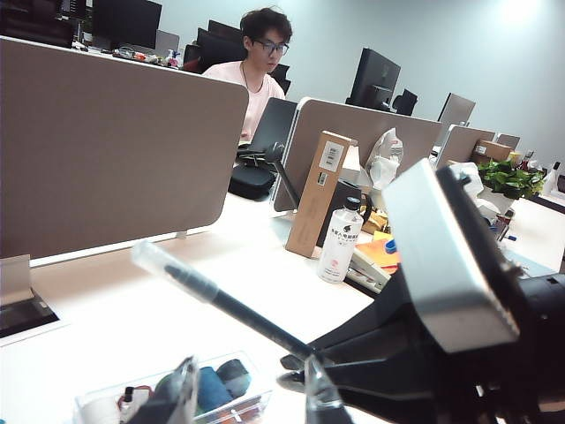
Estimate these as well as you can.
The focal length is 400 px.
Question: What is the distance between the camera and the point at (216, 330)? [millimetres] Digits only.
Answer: 626

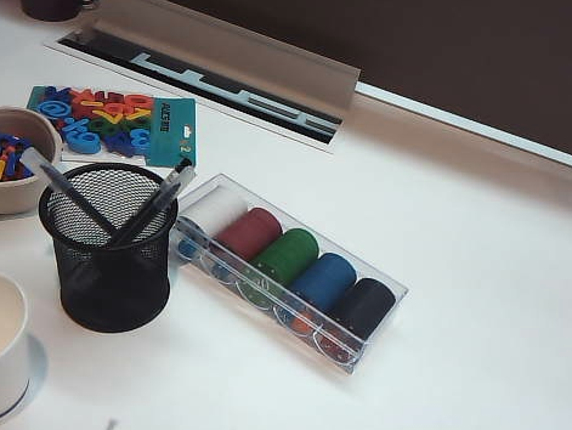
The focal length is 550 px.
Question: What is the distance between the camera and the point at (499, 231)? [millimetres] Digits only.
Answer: 594

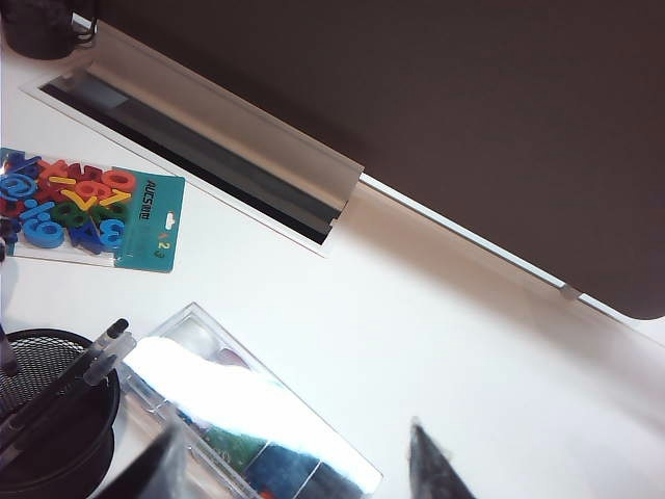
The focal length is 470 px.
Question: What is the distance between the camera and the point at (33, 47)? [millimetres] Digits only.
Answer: 565

